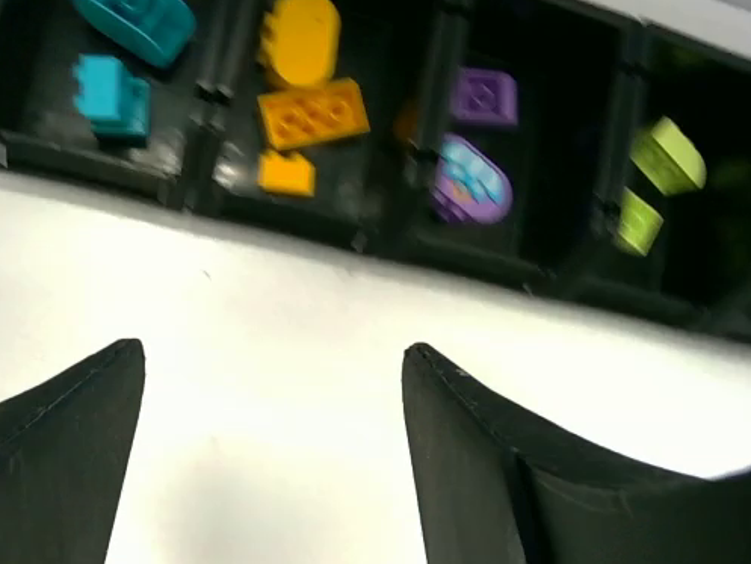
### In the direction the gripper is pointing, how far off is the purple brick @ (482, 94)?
about 27.1 cm

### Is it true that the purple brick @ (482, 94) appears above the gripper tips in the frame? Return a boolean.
true

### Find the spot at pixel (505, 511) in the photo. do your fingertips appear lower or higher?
higher

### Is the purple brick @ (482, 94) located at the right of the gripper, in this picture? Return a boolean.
true

